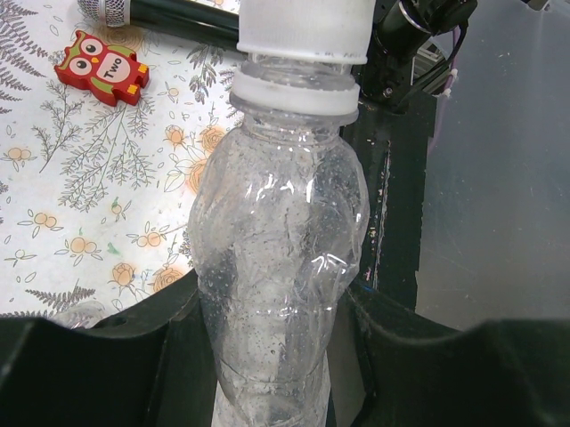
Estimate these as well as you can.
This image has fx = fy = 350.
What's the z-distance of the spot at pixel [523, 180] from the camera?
Around 0.494 meters
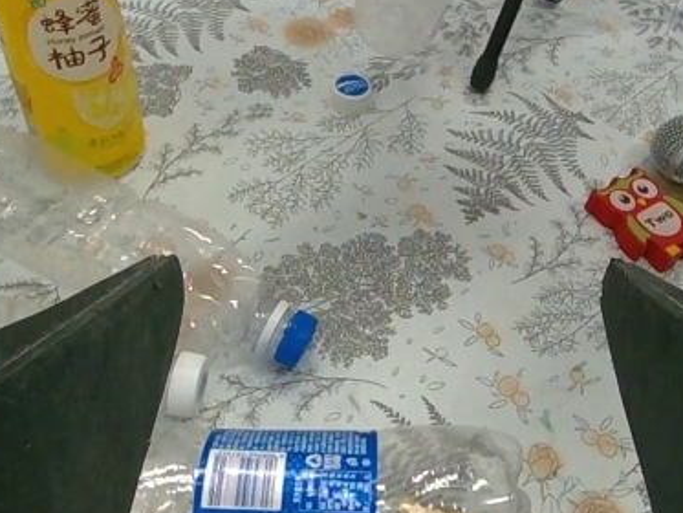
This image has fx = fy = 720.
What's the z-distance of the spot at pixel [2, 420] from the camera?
Around 0.089 meters
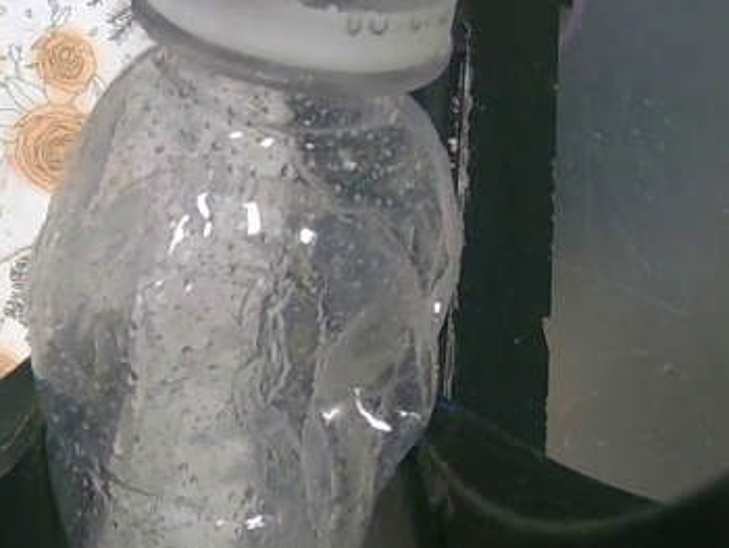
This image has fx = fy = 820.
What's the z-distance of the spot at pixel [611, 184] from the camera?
Around 0.465 meters
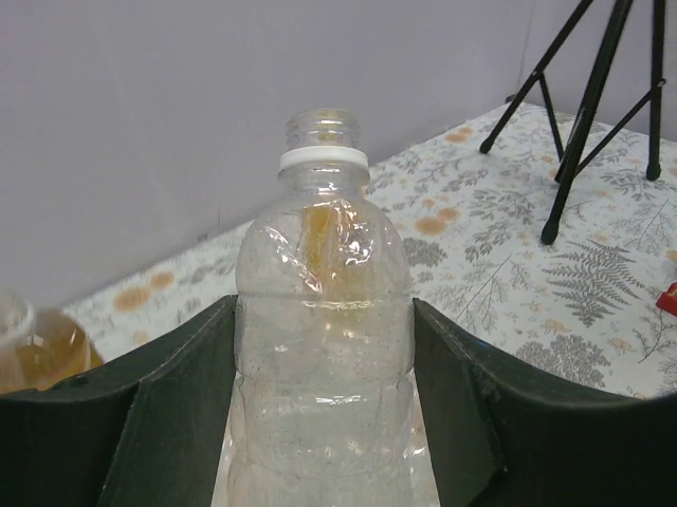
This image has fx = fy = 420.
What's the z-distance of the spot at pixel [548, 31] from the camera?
Around 0.833 meters
